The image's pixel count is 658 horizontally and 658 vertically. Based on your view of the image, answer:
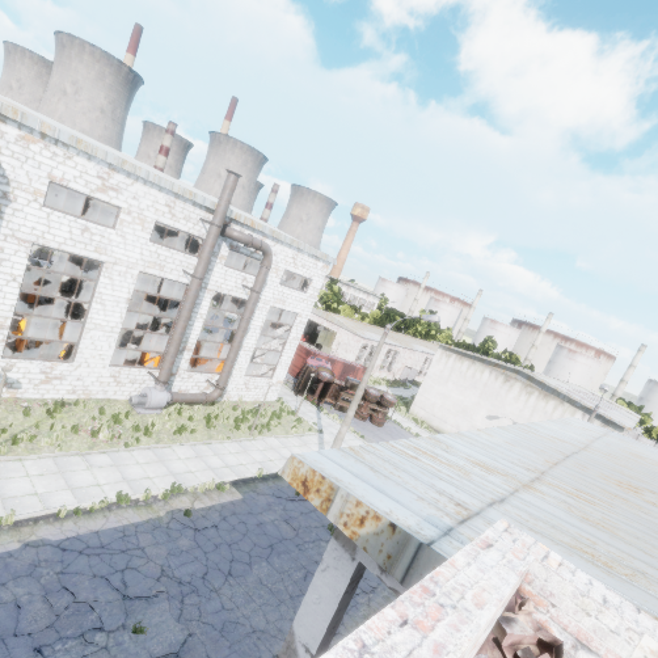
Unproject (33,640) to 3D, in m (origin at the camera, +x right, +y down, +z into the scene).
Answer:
(-6.77, 7.14, 9.05)

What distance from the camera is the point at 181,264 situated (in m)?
21.6

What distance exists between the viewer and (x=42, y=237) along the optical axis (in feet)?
55.1

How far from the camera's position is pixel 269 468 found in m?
21.1

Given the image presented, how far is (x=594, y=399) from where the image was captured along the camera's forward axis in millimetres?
48378

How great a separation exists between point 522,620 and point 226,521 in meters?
15.3

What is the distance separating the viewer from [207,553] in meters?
13.8

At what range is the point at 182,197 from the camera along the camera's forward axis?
805 inches

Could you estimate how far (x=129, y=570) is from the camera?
1188 cm

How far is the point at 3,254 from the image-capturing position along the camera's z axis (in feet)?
52.6

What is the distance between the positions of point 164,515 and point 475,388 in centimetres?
3185

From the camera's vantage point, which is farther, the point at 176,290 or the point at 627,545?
the point at 176,290

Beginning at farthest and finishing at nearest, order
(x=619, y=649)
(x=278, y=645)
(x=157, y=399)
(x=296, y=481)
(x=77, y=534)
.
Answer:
(x=157, y=399) > (x=77, y=534) > (x=278, y=645) > (x=296, y=481) > (x=619, y=649)

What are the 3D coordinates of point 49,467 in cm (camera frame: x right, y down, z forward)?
(-1018, 506, 1471)

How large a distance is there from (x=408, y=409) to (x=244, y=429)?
25.0 meters

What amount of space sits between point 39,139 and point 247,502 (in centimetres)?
1628

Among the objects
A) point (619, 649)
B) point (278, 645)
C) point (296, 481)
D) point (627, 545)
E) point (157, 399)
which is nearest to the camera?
point (619, 649)

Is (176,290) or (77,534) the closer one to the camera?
(77,534)

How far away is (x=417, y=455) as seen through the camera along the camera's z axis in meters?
5.82

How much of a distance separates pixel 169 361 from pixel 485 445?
17900 mm

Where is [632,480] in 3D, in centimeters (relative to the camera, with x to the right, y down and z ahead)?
(663, 335, 923)

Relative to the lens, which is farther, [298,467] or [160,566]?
[160,566]

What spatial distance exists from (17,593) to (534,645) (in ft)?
41.5
